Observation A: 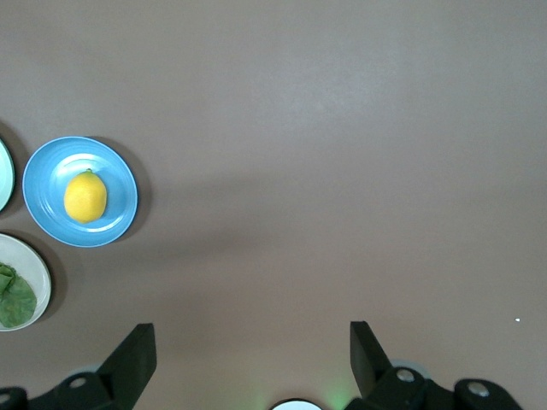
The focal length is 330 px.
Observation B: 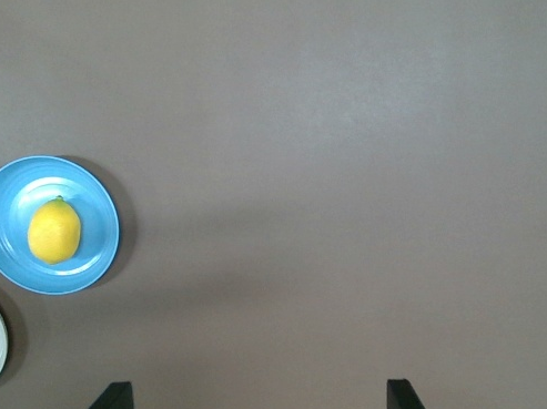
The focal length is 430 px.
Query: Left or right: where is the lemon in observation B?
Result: left
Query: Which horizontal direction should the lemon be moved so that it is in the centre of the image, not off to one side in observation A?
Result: right
